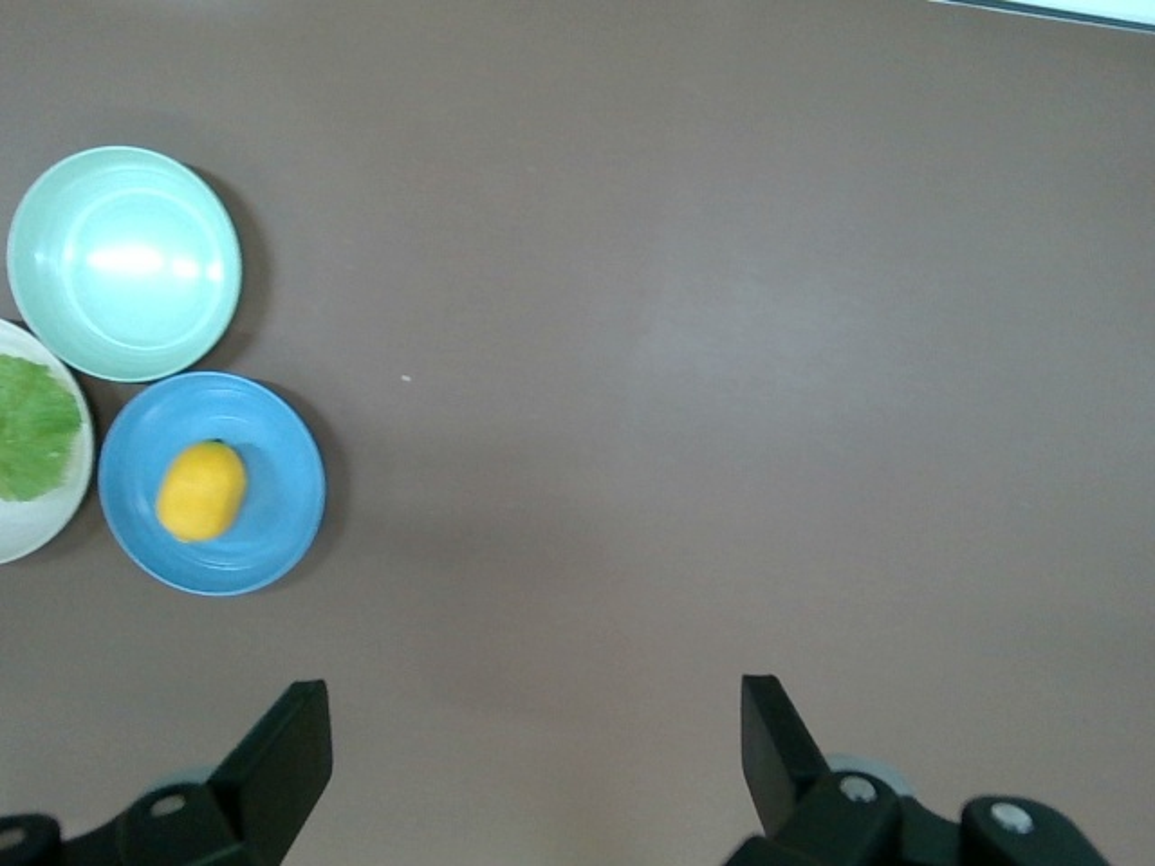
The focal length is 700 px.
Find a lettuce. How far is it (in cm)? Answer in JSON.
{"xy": [38, 406], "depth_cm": 60.3}
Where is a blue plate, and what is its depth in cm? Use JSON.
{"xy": [186, 410], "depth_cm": 60.9}
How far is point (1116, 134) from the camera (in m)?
0.58
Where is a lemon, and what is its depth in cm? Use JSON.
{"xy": [203, 488], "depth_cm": 56.6}
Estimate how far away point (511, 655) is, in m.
0.64
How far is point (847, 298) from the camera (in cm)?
60.1
